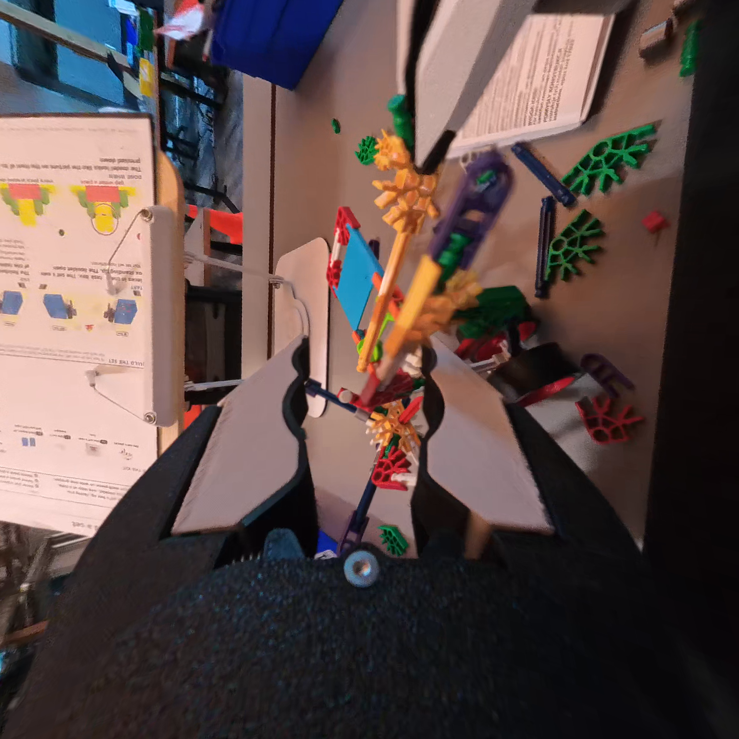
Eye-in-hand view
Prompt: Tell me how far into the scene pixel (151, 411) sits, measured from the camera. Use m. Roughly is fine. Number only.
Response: 0.30

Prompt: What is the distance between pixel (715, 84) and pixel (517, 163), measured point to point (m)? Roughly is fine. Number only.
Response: 0.09

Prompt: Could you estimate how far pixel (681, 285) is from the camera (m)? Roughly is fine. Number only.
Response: 0.13

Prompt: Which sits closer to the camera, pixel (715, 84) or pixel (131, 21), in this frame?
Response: pixel (715, 84)

